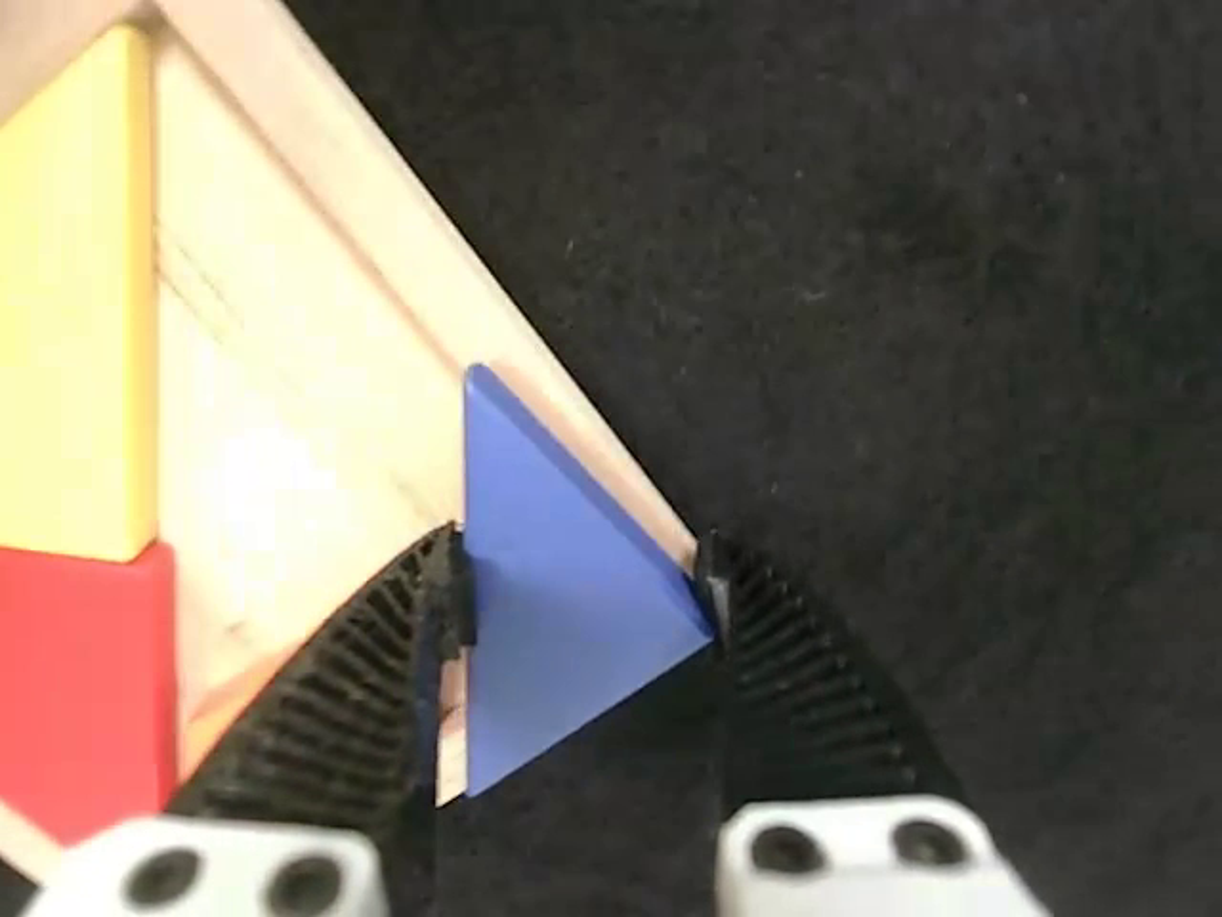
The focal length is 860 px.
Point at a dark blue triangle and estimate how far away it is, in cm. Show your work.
Position in the image: (587, 612)
Edges: (476, 579), (683, 576)
Size in pixels = √((683 - 476)² + (579 - 576)²) = 207 px
Real size ≈ 3.0 cm
Depth = focal length · real size / size in pixels = 860 · 3.0 / 207 = 12.5 cm
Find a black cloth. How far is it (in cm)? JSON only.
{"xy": [871, 262], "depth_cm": 12.2}
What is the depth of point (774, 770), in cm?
8.5
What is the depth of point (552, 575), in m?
0.121
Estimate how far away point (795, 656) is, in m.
0.102
